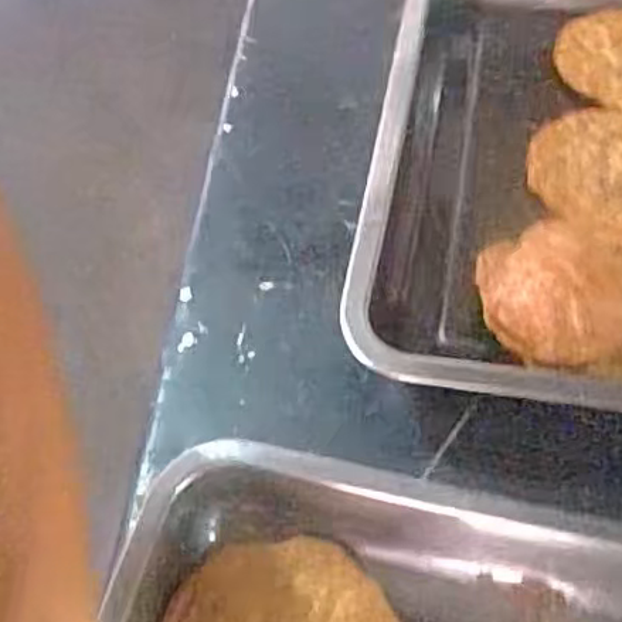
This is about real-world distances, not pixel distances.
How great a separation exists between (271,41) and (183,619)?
1.500 ft

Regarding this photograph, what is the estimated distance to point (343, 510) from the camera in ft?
1.39

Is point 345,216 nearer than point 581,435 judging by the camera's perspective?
No

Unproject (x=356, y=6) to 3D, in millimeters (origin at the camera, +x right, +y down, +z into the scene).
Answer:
(36, -242, 694)

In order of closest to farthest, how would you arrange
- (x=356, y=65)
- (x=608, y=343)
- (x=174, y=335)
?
1. (x=608, y=343)
2. (x=174, y=335)
3. (x=356, y=65)

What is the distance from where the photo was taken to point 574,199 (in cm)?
53.9

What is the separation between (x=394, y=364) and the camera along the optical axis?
43.6 centimetres

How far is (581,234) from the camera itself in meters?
0.48

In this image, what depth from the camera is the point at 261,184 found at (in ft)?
1.99

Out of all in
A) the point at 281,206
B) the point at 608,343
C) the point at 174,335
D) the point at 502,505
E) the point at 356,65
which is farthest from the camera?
the point at 356,65

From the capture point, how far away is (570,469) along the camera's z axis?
1.489ft

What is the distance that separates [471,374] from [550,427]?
0.07 m

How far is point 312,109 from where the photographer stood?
25.24 inches

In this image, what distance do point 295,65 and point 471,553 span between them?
1.339 feet

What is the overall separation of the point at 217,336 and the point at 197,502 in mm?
130

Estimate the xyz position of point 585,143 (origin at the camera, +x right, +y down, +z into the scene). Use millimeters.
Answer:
(178, -108, 557)

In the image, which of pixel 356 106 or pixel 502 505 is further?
pixel 356 106

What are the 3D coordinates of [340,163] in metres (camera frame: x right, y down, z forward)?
(0.021, -0.102, 0.602)

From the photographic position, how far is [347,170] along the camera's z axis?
0.60 meters

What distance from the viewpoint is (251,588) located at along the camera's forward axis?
410 millimetres

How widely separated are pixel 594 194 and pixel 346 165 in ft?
0.55

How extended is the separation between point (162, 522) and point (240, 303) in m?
0.17

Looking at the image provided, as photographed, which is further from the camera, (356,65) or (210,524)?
(356,65)
